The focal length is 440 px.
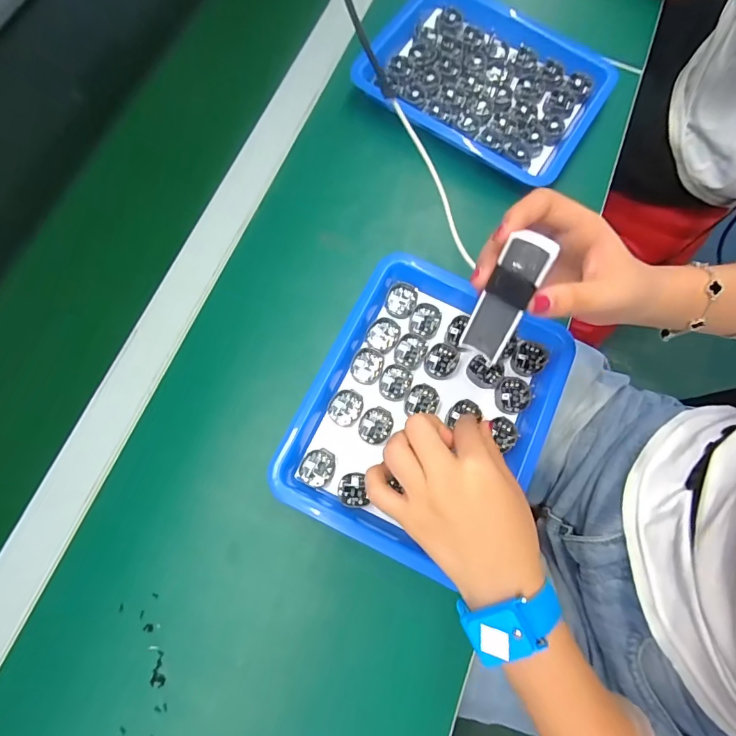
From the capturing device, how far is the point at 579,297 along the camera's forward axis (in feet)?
0.833

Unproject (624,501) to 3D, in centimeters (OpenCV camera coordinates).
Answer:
(21.4, 11.1, 36.8)

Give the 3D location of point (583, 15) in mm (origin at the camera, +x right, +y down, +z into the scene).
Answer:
(266, -436, 546)

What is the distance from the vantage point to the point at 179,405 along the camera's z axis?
371 mm

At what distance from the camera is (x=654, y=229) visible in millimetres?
718

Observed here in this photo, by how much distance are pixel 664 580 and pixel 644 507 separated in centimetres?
5.3

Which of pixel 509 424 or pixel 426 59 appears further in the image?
pixel 426 59

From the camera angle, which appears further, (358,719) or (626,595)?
(626,595)

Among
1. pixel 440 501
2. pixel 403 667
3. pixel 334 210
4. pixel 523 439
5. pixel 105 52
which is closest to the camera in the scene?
pixel 440 501

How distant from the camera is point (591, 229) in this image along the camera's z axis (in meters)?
0.264

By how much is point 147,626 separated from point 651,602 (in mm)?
372

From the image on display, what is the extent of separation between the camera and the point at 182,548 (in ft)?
1.063

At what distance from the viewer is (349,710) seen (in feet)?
0.977

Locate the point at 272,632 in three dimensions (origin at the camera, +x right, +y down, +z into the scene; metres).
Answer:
(-0.068, 0.188, 0.313)

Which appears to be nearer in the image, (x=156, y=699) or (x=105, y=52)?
(x=156, y=699)

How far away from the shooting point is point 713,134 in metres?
0.568

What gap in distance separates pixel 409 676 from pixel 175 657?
0.530 ft

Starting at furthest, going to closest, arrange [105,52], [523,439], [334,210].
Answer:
[105,52] → [334,210] → [523,439]

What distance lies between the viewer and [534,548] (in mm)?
259

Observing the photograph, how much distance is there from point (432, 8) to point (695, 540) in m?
0.540

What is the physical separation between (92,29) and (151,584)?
1273mm

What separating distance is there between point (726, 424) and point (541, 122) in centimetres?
32.6

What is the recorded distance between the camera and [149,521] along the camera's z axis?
1.083 feet
